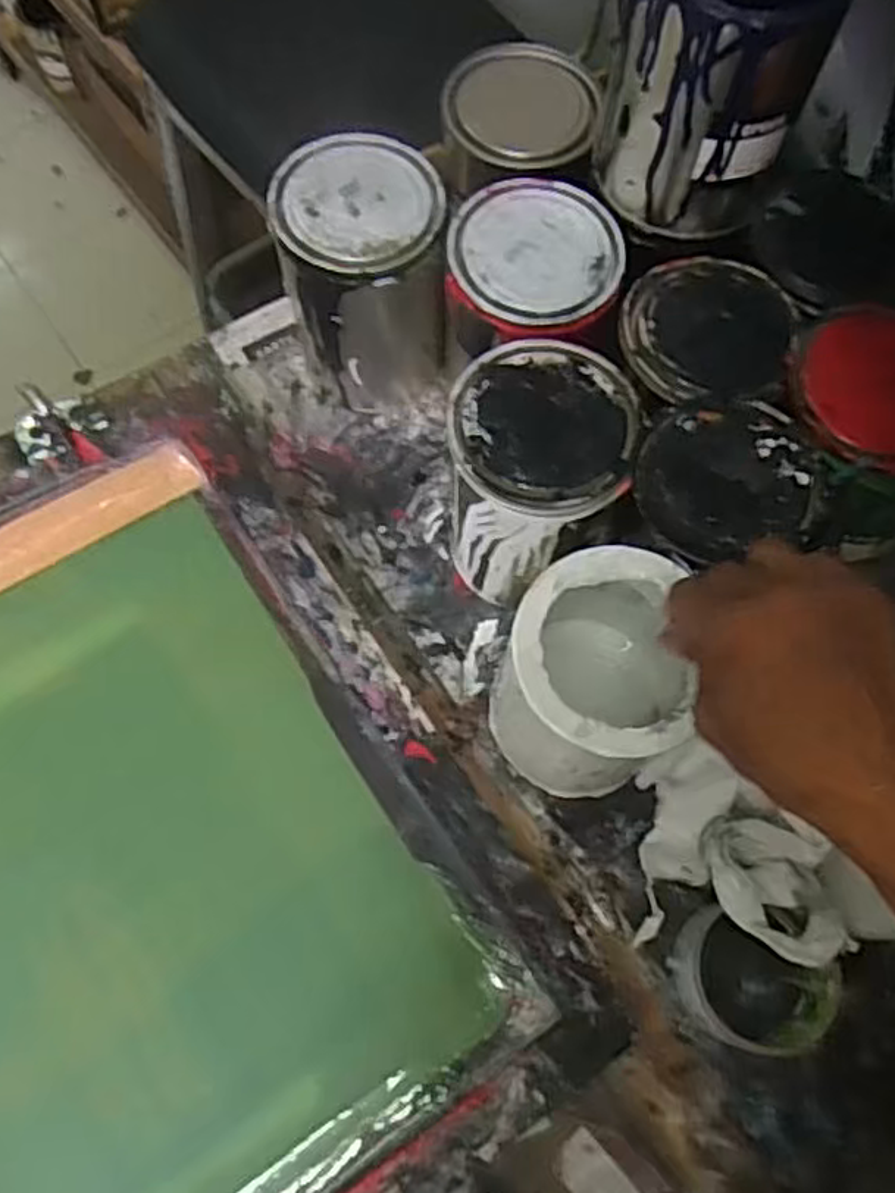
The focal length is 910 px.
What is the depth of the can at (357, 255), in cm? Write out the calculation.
Opposite edges: (361, 132), (359, 411)
True size ≈ 19.0 cm
Size in the image = √((361 - 359)² + (411 - 132)²) = 279 px
Distance = focal length · true size / size in the image = 910 · 19.0 / 279 = 62.0 cm
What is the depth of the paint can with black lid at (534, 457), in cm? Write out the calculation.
Opposite edges: (515, 340), (513, 605)
True size ≈ 16.5 cm
Size in the image = √((515 - 513)² + (605 - 340)²) = 265 px
Distance = focal length · true size / size in the image = 910 · 16.5 / 265 = 56.7 cm
